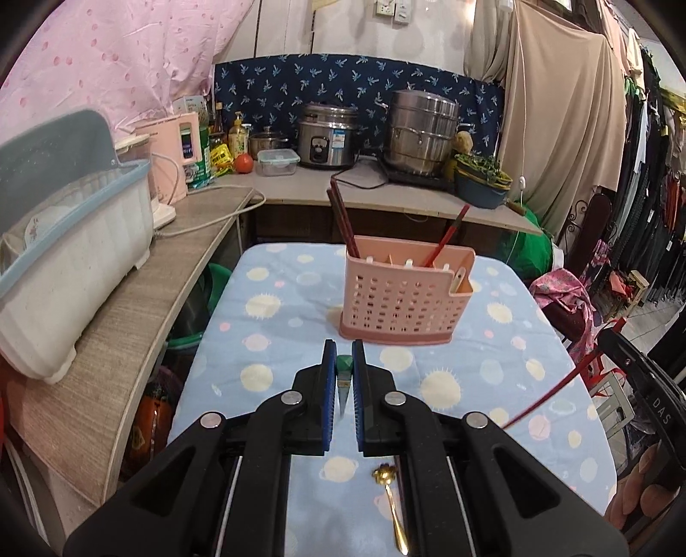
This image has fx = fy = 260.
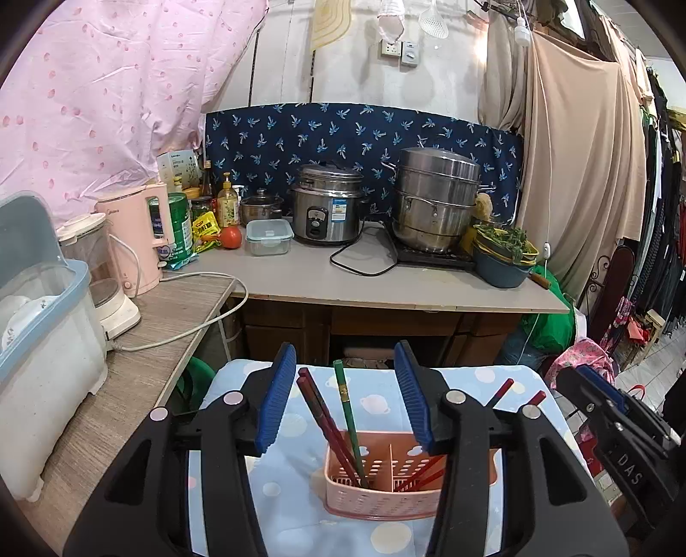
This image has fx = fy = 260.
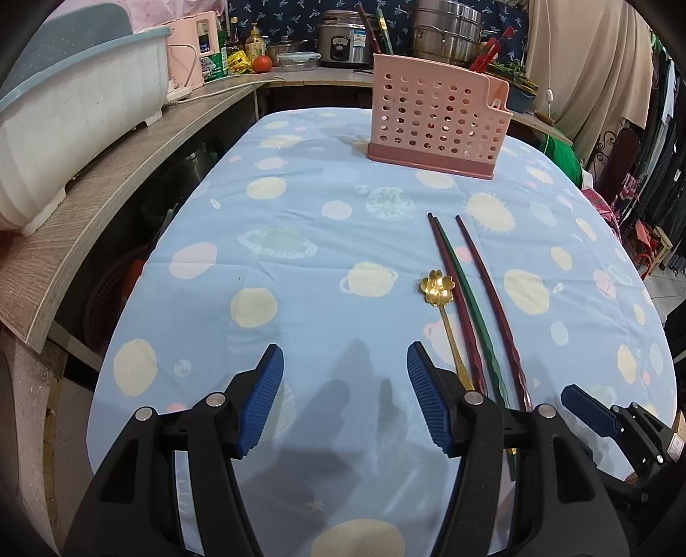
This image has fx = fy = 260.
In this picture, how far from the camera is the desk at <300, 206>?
The estimated depth of the desk at <300, 206> from the camera is 25.7 cm.

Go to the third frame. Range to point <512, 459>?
The estimated depth of point <512, 459> from the camera is 11.2 cm.

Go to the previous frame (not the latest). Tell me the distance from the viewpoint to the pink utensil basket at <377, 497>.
The distance between the lens and the pink utensil basket at <377, 497> is 17.3 cm.

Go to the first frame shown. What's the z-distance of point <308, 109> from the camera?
Point <308, 109> appears at a camera distance of 85.7 cm.

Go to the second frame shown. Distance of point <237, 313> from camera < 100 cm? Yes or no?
Yes.

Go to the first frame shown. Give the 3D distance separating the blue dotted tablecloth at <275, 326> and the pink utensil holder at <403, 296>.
The pink utensil holder at <403, 296> lies at a distance from the blue dotted tablecloth at <275, 326> of about 20.7 cm.

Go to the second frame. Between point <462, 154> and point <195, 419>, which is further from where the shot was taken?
Looking at point <195, 419> and point <462, 154>, the one further back is point <462, 154>.

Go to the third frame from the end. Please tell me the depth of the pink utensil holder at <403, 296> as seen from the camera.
Along the camera's viewing axis, the pink utensil holder at <403, 296> is 34.1 cm out.

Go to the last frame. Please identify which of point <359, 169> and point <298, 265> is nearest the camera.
Between point <359, 169> and point <298, 265>, the lens is nearest to point <298, 265>.

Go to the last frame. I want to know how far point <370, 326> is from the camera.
Along the camera's viewing axis, point <370, 326> is 17.8 cm out.

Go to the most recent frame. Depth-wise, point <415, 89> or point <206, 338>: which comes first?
In the depth comparison of point <415, 89> and point <206, 338>, the closer one is point <206, 338>.

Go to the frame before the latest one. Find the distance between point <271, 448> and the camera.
Point <271, 448> sits 31.8 cm from the camera.

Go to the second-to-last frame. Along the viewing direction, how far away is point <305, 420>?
Point <305, 420> is at a depth of 36.9 cm.

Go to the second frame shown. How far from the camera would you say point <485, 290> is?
Point <485, 290> is at a depth of 73.5 cm.

